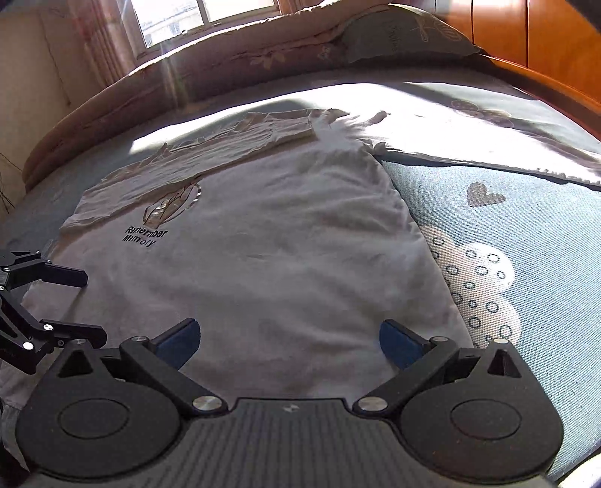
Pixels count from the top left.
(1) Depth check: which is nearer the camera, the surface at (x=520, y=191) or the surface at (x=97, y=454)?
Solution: The surface at (x=97, y=454).
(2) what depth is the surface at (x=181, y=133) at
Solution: Estimated at 52.6 cm.
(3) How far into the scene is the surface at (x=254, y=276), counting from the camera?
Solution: It's 19.4 cm away.
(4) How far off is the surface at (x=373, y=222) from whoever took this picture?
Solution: Its depth is about 20.6 cm.
